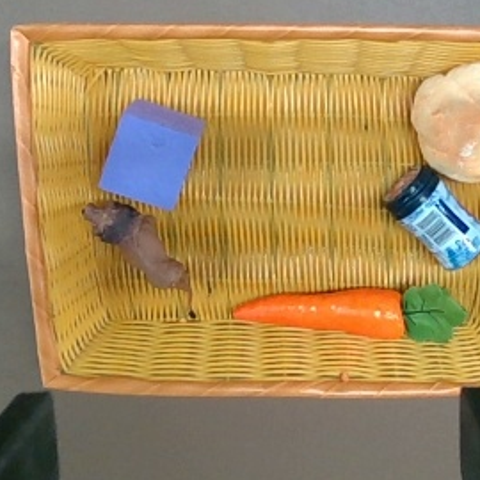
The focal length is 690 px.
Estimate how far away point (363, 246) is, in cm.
58.5
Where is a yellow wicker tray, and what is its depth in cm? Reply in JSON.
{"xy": [304, 105], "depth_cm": 57.0}
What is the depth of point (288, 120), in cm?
57.1
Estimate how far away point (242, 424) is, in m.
0.61
